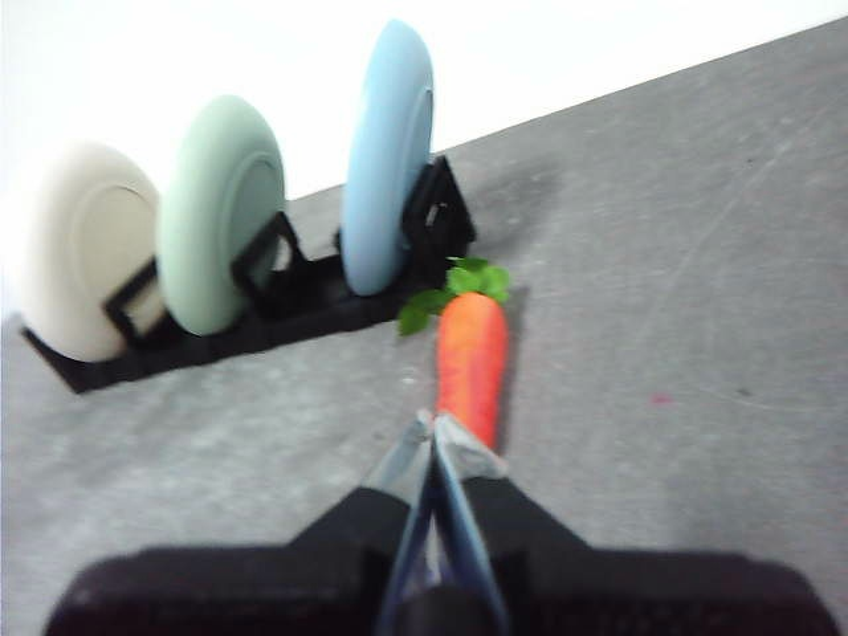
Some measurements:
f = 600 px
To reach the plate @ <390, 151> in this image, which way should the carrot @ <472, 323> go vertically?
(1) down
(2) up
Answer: 2
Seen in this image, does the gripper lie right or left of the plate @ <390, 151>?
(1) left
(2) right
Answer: 2
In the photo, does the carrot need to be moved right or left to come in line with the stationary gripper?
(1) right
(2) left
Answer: 2
